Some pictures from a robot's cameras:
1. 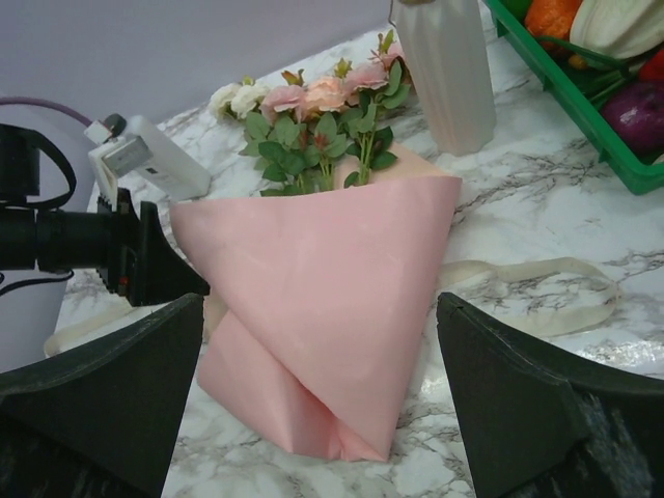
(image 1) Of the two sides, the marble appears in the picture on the right.
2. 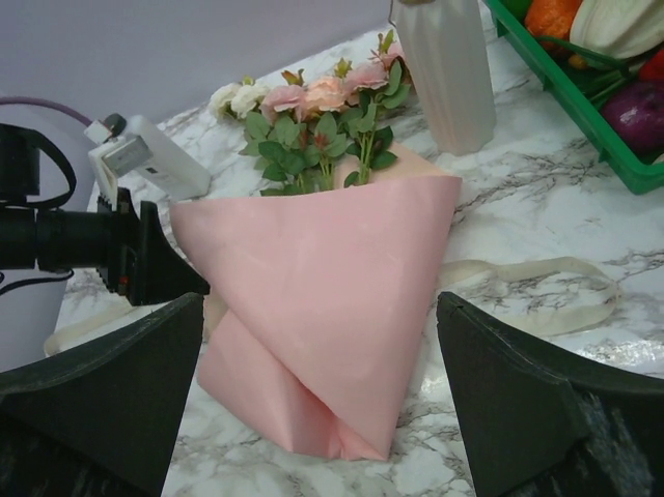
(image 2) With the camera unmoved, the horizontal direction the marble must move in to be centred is left.
